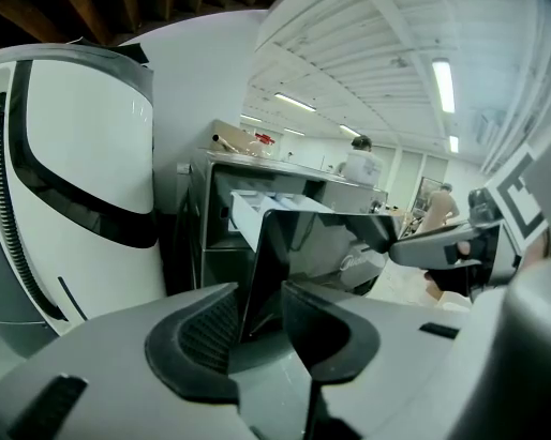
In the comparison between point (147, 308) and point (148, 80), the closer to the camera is point (147, 308).
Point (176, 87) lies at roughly 951 millimeters from the camera.
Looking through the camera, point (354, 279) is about 160 millimeters away.
